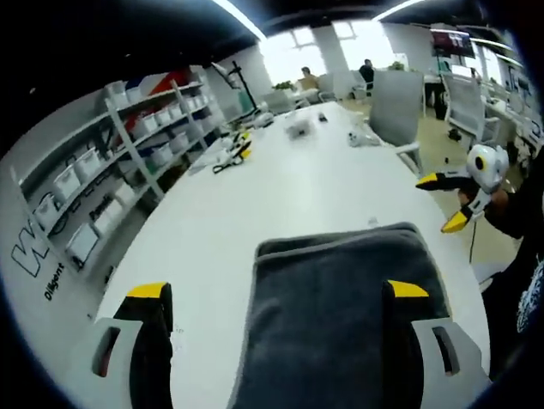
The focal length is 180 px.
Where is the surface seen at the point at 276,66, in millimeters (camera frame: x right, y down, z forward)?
(125, -4032, 4222)

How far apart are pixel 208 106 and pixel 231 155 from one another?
384.9cm

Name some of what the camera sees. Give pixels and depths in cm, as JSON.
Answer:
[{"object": "dark grey folded towel", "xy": [340, 317], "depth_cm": 22.3}, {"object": "white table", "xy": [280, 189], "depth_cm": 56.4}, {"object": "grey chair", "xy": [395, 106], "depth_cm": 68.7}]

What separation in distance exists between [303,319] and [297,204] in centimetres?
29.9

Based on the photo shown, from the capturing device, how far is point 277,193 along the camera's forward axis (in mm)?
549

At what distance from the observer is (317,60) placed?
13.084 feet

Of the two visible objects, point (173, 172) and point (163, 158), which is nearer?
point (163, 158)

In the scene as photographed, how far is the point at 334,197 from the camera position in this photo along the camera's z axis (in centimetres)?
44.4

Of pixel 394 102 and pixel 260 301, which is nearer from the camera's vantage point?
pixel 260 301

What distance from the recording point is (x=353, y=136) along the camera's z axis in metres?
0.592

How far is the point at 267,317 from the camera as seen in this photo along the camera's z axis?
264mm

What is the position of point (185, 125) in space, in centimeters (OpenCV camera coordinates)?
(-184.7, -167.5, 332.6)

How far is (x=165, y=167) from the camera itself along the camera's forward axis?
223.2 centimetres

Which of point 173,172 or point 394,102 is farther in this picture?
point 173,172

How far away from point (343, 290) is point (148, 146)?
135.42 inches

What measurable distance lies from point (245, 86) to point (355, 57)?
15.813ft

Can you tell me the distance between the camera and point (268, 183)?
61.9cm

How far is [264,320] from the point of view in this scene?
0.853ft
